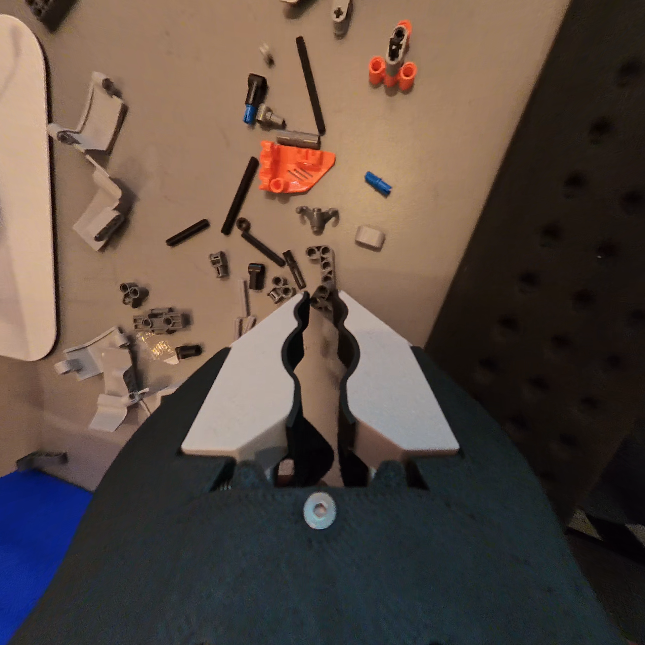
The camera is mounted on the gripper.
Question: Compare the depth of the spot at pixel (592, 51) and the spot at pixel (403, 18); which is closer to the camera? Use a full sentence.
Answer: Between the spot at pixel (592, 51) and the spot at pixel (403, 18), the one that comes first in depth is the spot at pixel (592, 51).

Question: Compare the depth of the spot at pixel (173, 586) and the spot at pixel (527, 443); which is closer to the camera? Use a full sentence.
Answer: Between the spot at pixel (173, 586) and the spot at pixel (527, 443), the one that comes first in depth is the spot at pixel (173, 586).

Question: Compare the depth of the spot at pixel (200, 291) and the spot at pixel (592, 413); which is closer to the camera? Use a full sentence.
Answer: Between the spot at pixel (200, 291) and the spot at pixel (592, 413), the one that comes first in depth is the spot at pixel (592, 413).

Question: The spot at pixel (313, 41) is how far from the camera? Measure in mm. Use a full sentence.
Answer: The estimated depth of the spot at pixel (313, 41) from the camera is 144 millimeters.

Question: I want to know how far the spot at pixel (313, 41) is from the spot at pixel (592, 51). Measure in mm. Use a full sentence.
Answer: The 3D distance between the spot at pixel (313, 41) and the spot at pixel (592, 51) comes to 126 millimeters.

